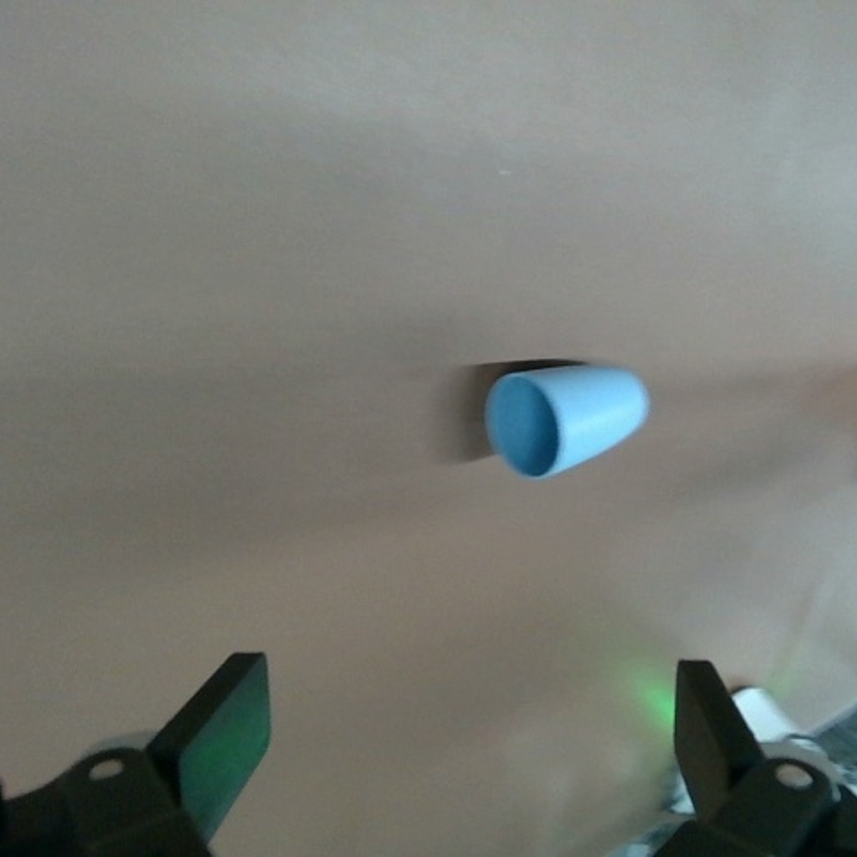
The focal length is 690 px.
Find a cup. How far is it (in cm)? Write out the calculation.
Location: (543, 438)
Endpoints: (488, 430), (646, 410)
Size in pixels = √((646 − 488)² + (430 − 410)²) = 159 px
True size ≈ 12.2 cm
Depth = focal length × true size / size in pixels = 690 × 12.2 / 159 = 52.9 cm
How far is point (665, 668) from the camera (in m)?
0.851
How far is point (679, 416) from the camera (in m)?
0.663
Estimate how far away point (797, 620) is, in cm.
104.6
